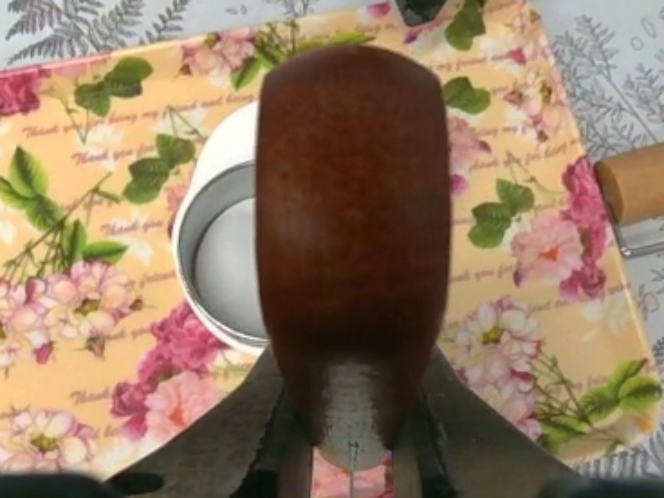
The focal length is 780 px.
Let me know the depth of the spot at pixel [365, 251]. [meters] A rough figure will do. The spot at pixel [365, 251] sits about 0.06 meters away.
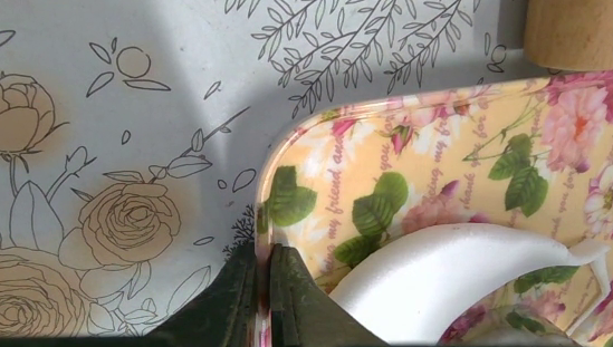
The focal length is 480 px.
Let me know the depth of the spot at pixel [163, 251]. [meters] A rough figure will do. The spot at pixel [163, 251] sits about 0.14 meters away.
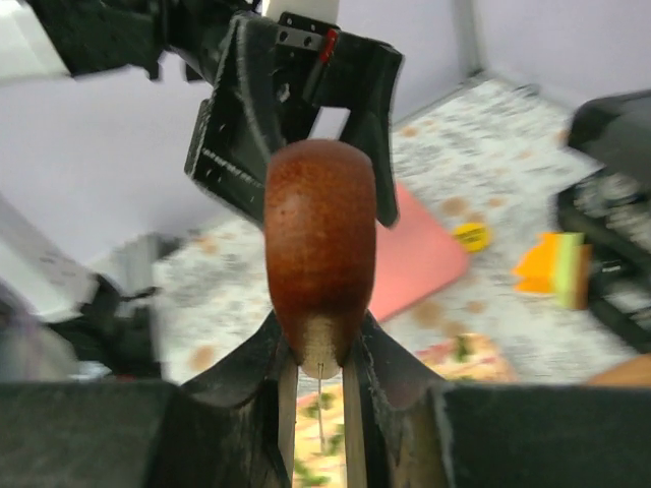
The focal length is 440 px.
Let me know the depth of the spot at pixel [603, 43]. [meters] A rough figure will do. The spot at pixel [603, 43] sits about 0.59 meters away.
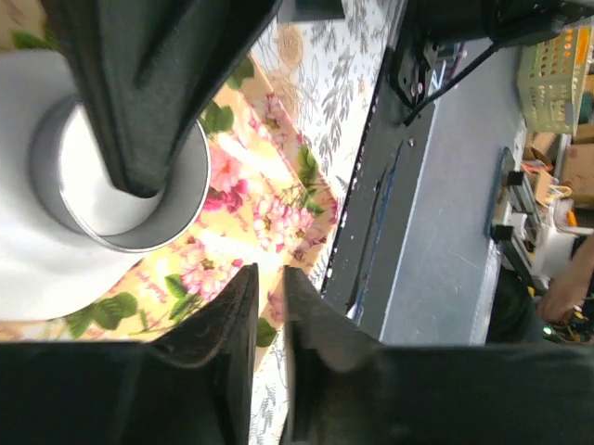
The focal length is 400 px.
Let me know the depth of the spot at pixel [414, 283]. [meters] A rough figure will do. The spot at pixel [414, 283] sits about 0.48 meters away.
